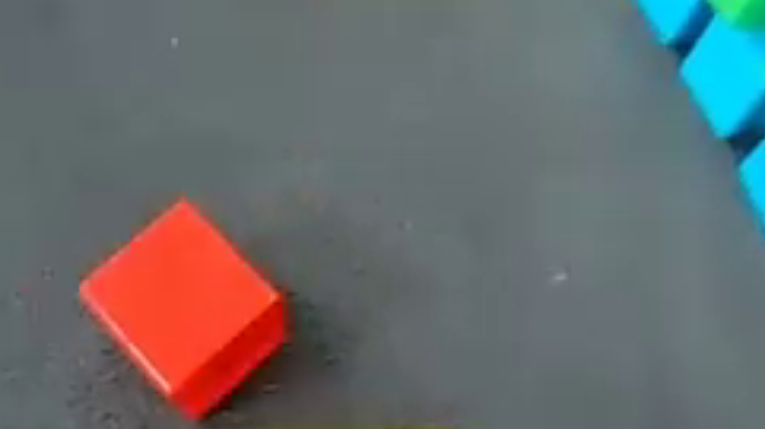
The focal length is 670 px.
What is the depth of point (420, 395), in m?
0.155
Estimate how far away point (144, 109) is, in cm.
17.6
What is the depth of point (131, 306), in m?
0.124
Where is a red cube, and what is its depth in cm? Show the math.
Position in the image: (198, 322)
Endpoints: (133, 362), (241, 254)
Apparent span = √((241 − 133)² + (362 − 254)²) = 153 px
Real span ≈ 3.0 cm
Depth = focal length × real span ÷ apparent span = 670 × 3.0 ÷ 153 = 13.1 cm
